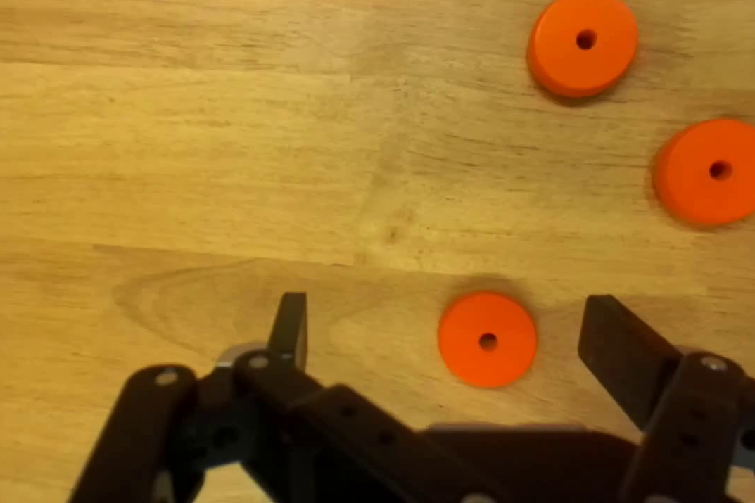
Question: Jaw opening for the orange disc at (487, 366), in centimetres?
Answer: 3.7 centimetres

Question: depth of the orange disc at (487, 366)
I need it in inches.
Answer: 7.7 inches

